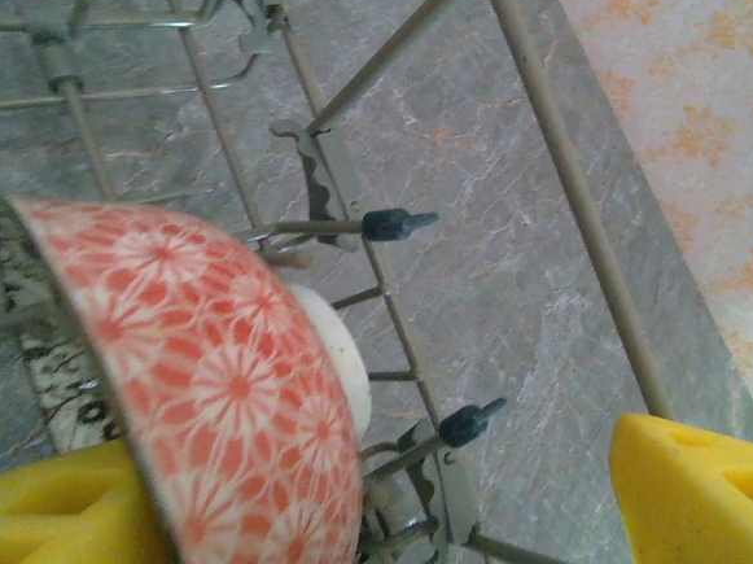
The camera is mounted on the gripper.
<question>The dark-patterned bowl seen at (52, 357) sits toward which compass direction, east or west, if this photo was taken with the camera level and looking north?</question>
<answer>west</answer>
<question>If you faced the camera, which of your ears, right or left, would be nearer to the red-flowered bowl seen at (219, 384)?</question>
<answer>right</answer>
